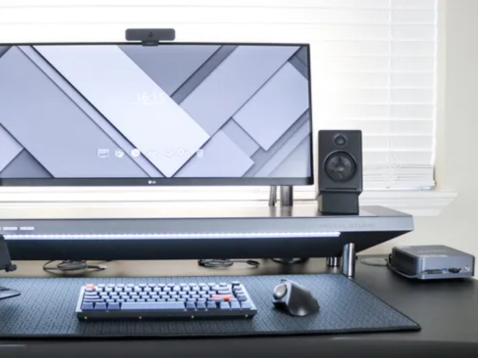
> Please give distance of the desk mat at pixel <62, 320> from the mechanical keyboard at pixel <164, 301>. Use m. A rough figure will do. Leave out the unit.
0.2
> Estimate the true distance between the blue keycap at pixel <152, 306> and the ultrawide monitor at pixel <149, 114>. Use m. A rough figure will do. Leave out the unit.
0.5
> Estimate the distance between the camera and the blue keycap at pixel <152, 306>. Use m. A rough figure will do. Leave out the unit.
1.8
> Looking at this photo, what's the depth of the ultrawide monitor? Use m. A rough figure will do. Leave out the unit.
2.1
